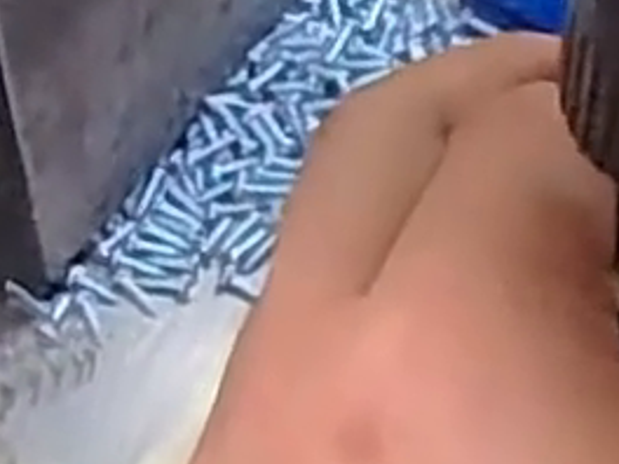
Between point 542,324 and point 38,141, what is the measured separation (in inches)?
3.43

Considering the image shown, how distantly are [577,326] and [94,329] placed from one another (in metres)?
0.106

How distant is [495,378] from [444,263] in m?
0.016

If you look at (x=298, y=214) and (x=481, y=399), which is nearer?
(x=481, y=399)

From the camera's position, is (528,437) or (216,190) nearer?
(528,437)

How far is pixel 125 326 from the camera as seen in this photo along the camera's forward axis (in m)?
0.249

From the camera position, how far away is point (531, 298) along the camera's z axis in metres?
0.164

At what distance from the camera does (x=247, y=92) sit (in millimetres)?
273

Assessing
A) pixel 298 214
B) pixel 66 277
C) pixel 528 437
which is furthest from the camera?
pixel 66 277

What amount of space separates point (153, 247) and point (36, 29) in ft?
0.208

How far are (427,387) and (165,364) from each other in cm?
9.5

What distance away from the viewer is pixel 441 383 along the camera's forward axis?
16.1 cm

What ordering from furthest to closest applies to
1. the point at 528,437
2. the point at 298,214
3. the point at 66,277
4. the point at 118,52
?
the point at 66,277 > the point at 118,52 > the point at 298,214 > the point at 528,437

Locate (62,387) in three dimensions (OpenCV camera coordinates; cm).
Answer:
(-4.0, 2.5, 24.3)

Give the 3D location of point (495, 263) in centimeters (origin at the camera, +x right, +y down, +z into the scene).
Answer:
(2.0, 0.3, 16.9)

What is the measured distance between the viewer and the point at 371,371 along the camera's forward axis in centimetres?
16.4

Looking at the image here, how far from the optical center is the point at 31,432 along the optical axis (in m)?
0.238

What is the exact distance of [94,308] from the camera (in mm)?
250

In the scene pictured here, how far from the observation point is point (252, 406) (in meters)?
0.182

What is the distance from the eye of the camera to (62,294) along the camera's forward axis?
0.821ft

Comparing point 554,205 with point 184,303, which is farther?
point 184,303

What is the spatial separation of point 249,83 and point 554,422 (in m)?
0.127

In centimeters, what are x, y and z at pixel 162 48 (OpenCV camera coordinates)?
(-2.3, -2.9, 23.9)
